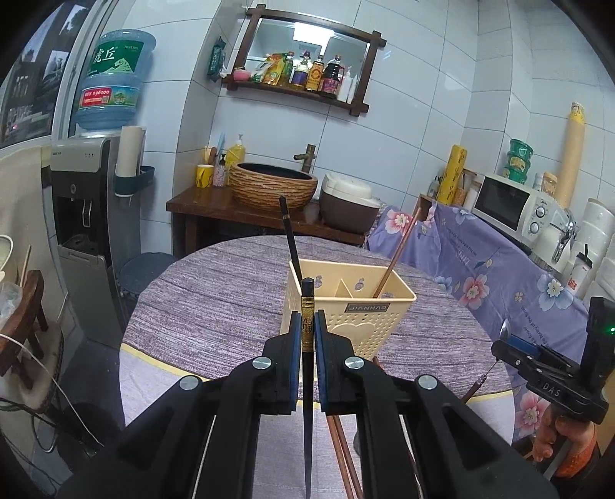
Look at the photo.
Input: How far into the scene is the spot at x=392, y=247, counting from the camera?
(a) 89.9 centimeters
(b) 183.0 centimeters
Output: a
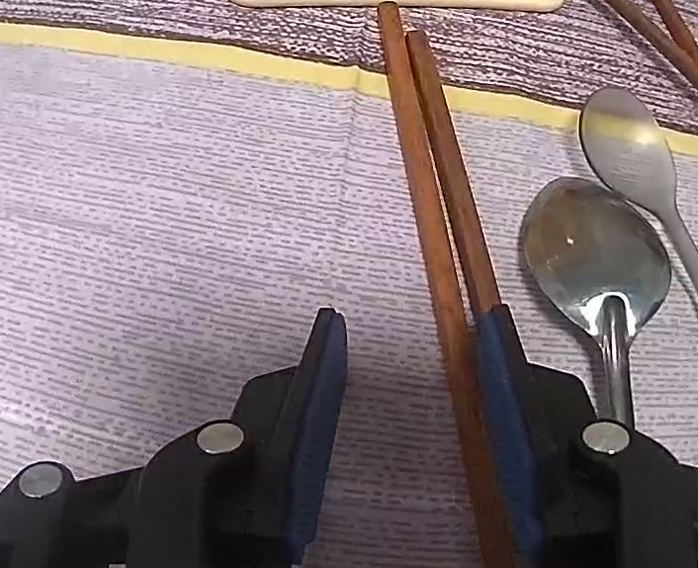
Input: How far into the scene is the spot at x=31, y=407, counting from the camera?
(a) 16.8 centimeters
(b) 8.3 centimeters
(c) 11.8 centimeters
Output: c
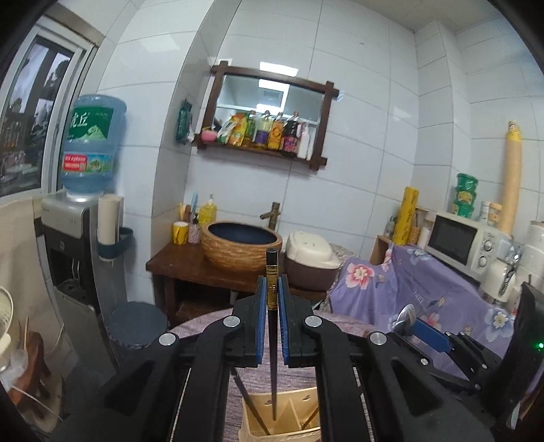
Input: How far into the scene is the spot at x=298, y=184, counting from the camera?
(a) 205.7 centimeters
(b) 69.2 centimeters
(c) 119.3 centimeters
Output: c
